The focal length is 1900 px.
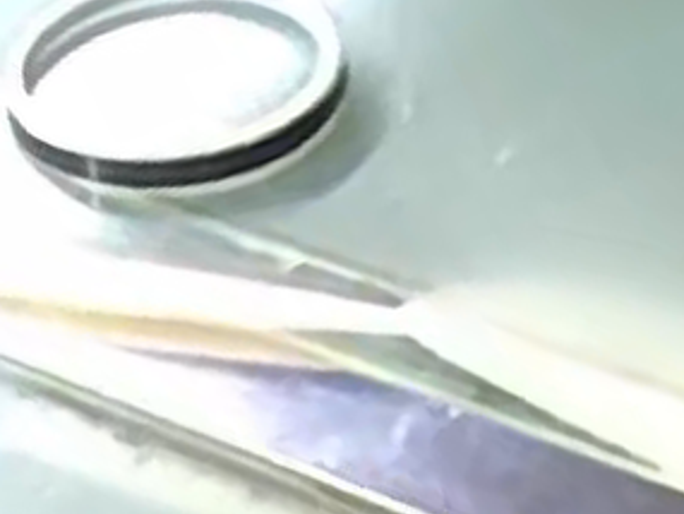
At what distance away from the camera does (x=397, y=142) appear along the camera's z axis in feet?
1.512

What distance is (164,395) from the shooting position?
1.300 ft

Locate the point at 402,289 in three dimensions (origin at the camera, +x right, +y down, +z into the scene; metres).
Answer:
(0.013, 0.007, 0.416)

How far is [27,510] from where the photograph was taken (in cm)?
38.6

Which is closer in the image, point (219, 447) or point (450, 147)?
point (219, 447)

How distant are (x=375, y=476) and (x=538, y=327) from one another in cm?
5.9

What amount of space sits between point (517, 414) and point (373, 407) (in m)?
0.030

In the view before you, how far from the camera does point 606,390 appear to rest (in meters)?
0.392

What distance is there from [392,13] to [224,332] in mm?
127

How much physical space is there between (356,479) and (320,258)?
0.232ft

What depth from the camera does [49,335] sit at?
15.98 inches

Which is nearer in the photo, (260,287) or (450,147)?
(260,287)

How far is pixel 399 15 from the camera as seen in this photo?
49.9 cm

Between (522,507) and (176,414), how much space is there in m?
0.076

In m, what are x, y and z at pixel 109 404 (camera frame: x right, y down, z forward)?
(-0.049, 0.031, 0.396)

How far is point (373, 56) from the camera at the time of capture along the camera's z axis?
1.580 feet

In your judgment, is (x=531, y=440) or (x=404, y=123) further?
(x=404, y=123)

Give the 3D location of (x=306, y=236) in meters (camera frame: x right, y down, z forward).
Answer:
(-0.008, -0.005, 0.433)

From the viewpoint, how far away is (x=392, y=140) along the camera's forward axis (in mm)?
461

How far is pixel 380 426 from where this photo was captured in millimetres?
380
